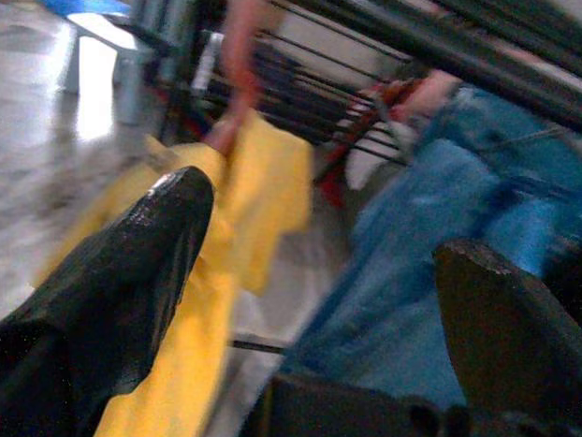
Which object lies further away from the lens, point <126, 356> or point <454, 305>?
1: point <126, 356>
2: point <454, 305>
Answer:
2
the depth at point <501, 278>?
Answer:
3 inches
Find which of point <494, 66> and point <118, 332> lies farther from the camera.
1: point <118, 332>
2: point <494, 66>
Answer:
2
